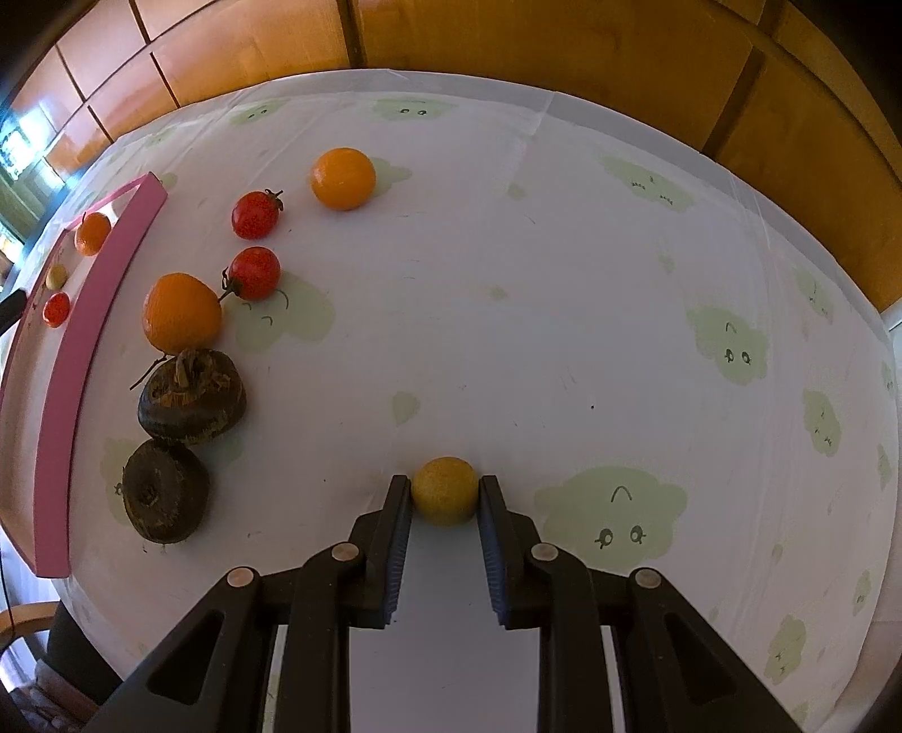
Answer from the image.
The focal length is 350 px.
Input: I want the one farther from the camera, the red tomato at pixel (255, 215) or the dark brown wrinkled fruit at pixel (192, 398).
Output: It would be the red tomato.
